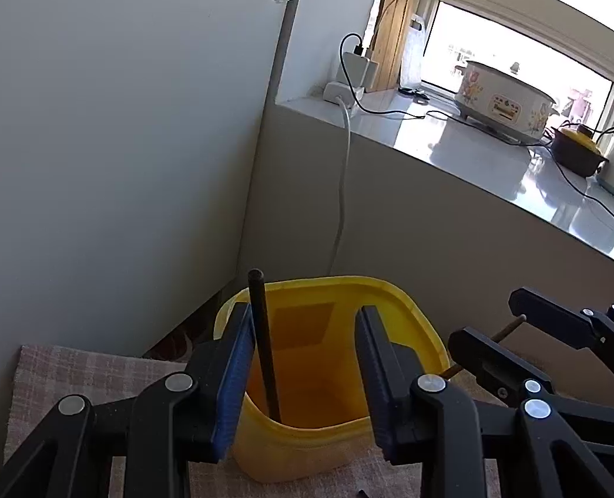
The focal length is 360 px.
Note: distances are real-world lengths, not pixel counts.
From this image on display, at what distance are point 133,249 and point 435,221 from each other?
354 mm

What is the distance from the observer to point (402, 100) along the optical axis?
75.5 centimetres

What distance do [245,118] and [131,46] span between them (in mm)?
213

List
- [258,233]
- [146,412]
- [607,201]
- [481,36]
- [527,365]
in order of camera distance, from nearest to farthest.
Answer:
[146,412] → [527,365] → [258,233] → [607,201] → [481,36]

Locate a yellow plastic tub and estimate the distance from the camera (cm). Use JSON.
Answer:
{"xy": [395, 304], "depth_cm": 27.2}

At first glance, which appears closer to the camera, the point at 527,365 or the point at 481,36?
the point at 527,365

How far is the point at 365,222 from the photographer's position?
1.552 feet

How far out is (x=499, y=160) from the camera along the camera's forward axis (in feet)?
1.801

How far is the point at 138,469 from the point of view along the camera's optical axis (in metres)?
0.052

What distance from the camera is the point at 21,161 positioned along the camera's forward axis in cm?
19.1

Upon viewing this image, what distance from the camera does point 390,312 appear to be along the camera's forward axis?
0.903 ft

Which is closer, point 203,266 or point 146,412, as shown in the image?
point 146,412

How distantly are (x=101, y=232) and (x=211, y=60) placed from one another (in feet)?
0.664

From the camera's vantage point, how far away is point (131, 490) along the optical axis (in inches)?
1.84

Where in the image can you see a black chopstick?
[264, 351]

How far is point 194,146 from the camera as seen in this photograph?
14.61 inches

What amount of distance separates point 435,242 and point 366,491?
305 millimetres

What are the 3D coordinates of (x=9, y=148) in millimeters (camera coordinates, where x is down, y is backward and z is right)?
(-64, -177, -202)

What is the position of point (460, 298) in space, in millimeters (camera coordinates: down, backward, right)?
(70, -458, 207)
